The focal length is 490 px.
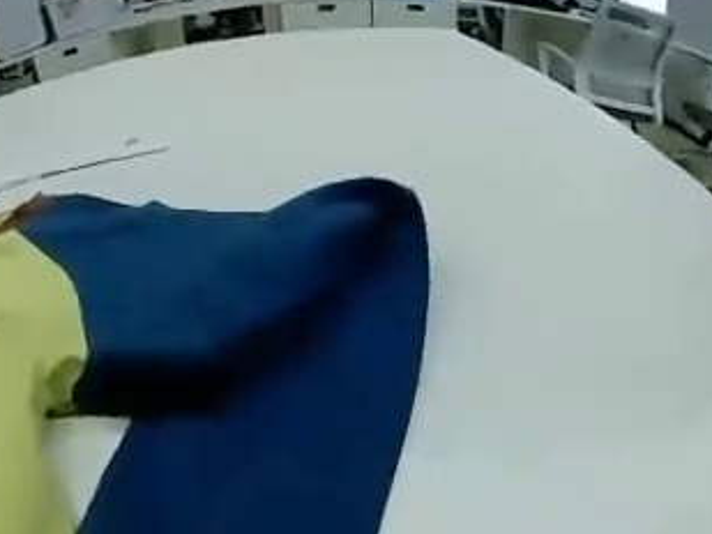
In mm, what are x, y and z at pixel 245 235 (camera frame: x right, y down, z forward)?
(-50, -15, 217)

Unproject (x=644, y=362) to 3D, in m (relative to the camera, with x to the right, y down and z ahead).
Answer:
(0.125, 0.035, 0.180)

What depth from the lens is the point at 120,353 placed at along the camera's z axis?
16.6 cm

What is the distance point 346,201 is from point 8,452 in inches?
6.69

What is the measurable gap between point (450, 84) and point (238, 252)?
1.344 ft

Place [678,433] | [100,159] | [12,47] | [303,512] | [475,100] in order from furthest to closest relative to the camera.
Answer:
[12,47]
[475,100]
[100,159]
[678,433]
[303,512]

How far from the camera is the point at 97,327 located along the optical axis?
18.2cm

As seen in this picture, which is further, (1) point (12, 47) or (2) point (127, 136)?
(1) point (12, 47)

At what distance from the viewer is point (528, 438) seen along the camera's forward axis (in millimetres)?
151

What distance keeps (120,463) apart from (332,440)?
0.071 m

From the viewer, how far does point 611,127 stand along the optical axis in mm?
444

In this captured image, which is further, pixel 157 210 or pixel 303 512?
pixel 157 210

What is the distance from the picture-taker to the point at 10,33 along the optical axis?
1.648 metres

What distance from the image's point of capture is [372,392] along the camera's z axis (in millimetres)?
161

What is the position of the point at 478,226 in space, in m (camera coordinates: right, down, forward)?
(0.067, -0.023, 0.262)

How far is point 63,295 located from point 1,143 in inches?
16.98

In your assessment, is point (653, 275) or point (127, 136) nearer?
point (653, 275)

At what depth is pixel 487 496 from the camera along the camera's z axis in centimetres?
13.4

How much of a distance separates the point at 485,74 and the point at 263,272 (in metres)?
0.505

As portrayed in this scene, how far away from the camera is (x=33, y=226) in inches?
10.34

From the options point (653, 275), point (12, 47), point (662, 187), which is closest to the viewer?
point (653, 275)

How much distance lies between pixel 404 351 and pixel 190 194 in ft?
0.630

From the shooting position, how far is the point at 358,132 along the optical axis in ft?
1.251
